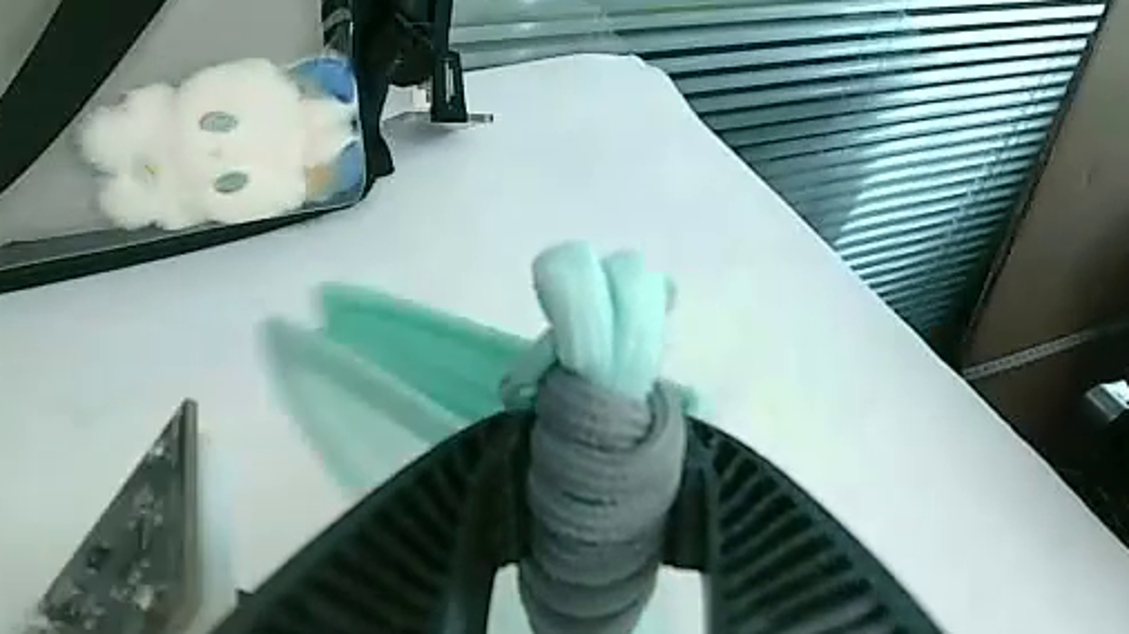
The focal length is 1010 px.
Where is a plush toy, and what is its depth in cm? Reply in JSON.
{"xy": [244, 143], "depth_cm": 44.6}
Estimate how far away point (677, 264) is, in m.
0.591
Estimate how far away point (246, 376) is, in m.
0.467
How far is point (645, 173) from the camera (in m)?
0.650
